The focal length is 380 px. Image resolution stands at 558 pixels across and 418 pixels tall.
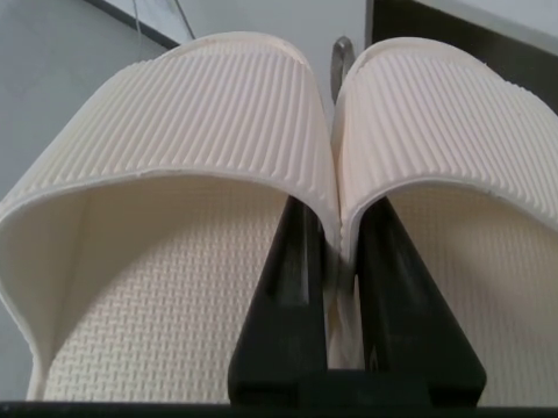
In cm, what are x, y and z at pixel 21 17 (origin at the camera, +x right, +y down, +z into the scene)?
(-123.3, -92.1, 188.9)

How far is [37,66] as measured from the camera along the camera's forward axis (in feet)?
5.688

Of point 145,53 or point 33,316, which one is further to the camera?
point 145,53

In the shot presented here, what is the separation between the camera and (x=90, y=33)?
5.716 ft

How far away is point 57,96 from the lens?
164.2 cm

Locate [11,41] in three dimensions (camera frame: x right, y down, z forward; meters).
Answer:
(-1.237, -0.780, 1.825)

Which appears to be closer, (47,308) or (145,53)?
(47,308)

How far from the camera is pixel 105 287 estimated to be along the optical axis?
192mm

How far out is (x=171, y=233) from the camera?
20.2 cm

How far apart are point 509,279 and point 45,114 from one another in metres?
1.835

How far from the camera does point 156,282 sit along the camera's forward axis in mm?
189

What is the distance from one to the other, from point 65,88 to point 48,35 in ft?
1.215

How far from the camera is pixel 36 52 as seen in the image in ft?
5.814

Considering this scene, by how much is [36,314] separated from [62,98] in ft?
5.710

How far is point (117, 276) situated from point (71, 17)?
2037 mm

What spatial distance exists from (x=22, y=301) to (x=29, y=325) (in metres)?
0.011

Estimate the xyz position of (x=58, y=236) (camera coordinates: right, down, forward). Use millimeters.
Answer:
(-102, 13, 183)

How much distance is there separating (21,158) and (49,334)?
5.301 ft

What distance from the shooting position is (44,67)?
5.666 ft

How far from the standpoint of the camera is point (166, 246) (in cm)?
20.0
